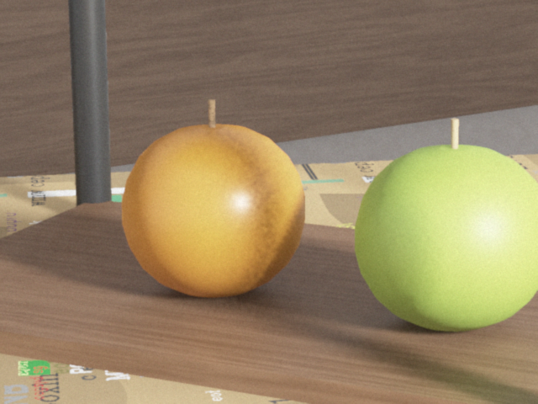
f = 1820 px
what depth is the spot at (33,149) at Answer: About 443.2 centimeters
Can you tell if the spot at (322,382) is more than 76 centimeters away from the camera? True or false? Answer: False
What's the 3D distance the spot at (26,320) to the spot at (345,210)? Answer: About 22.2 centimeters
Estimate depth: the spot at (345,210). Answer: About 83.6 centimeters
